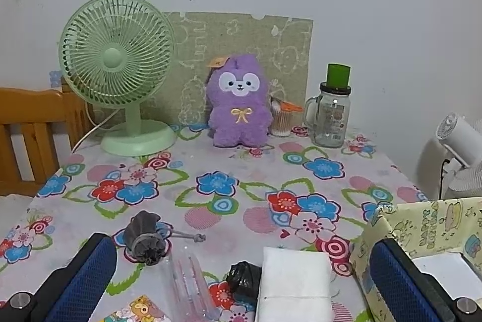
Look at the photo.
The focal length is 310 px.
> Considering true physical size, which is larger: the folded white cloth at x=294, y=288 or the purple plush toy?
purple plush toy
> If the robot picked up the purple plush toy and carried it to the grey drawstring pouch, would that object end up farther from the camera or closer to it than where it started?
closer
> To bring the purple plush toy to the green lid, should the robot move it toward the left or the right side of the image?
right
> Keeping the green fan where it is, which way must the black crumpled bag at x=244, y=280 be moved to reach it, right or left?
left
